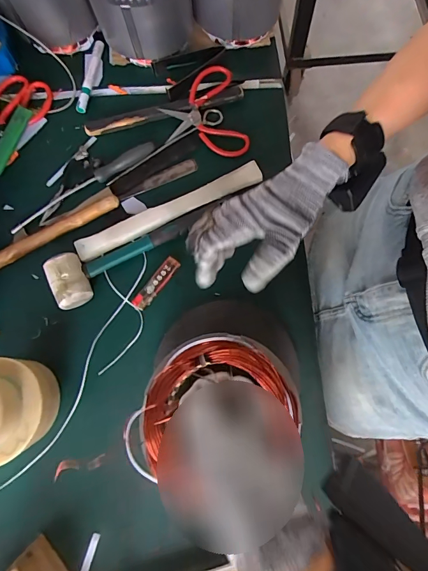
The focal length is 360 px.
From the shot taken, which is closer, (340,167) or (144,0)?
(340,167)

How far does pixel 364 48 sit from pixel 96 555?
6.560 ft

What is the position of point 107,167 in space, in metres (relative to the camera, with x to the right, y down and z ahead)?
(-0.167, -0.190, 0.556)

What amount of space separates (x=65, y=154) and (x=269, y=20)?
412 mm

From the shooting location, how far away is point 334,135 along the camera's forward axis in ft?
1.009

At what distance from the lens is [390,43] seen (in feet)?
5.033

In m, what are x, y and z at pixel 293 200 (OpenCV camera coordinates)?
(0.070, -0.076, 0.305)

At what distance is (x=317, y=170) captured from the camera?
0.305 meters

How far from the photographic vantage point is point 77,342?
537 mm

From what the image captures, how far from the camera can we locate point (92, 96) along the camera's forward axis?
571mm

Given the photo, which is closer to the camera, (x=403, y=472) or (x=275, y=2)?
(x=275, y=2)

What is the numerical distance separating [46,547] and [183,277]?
1.170 feet

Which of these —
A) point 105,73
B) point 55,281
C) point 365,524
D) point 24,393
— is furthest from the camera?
point 105,73

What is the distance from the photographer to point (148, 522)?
1.620 feet

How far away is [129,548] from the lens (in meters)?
0.491

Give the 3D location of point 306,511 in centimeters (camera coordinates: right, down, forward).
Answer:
(5.6, 13.2, 23.2)

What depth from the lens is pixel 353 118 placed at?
0.296 meters

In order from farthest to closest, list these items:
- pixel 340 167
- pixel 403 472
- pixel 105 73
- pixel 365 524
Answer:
pixel 403 472 > pixel 105 73 > pixel 340 167 > pixel 365 524

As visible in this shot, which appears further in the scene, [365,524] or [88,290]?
[88,290]

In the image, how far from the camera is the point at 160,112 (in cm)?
56.1

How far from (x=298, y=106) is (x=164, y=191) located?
3.326 ft

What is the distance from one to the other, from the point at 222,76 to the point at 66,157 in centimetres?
29.3

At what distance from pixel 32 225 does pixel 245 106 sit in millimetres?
390
